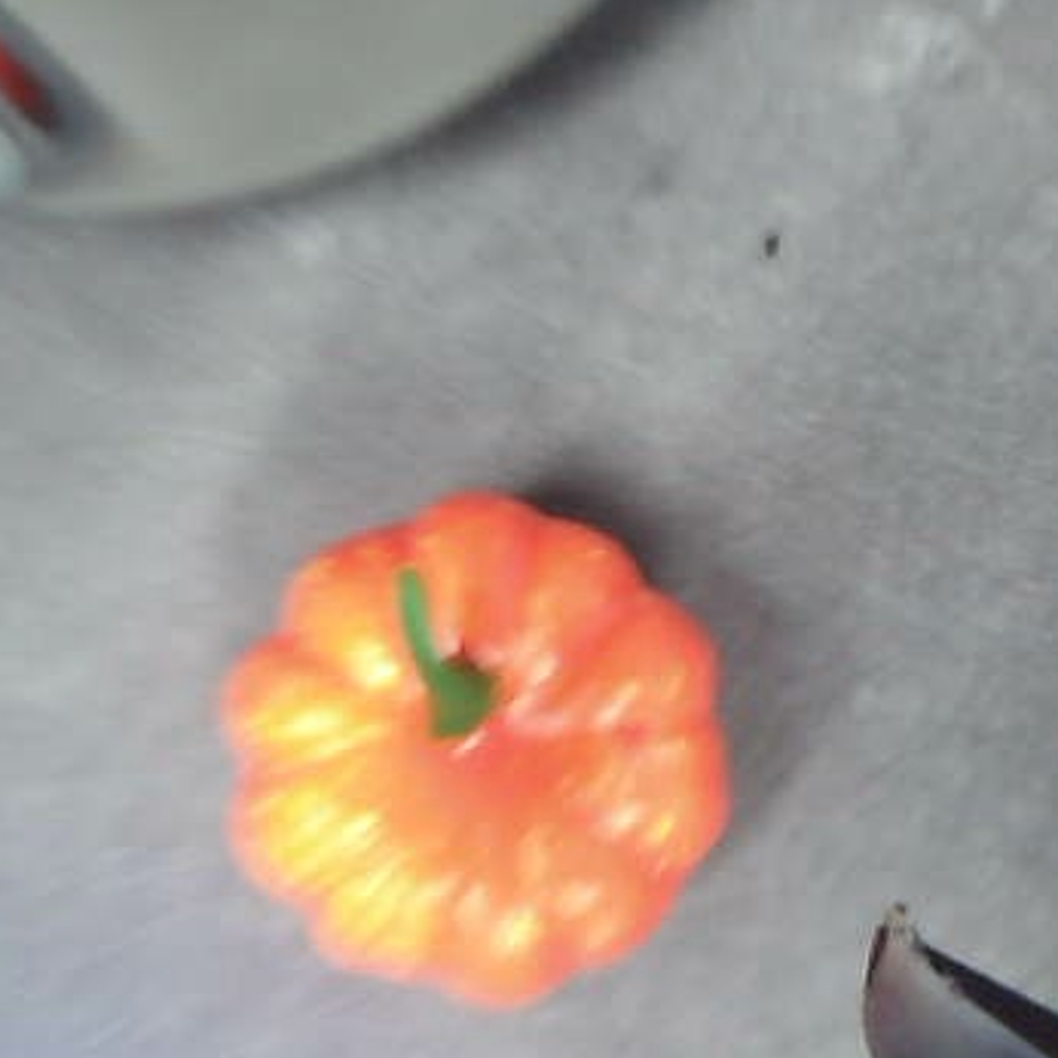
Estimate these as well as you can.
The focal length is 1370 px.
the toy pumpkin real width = 3.2 in
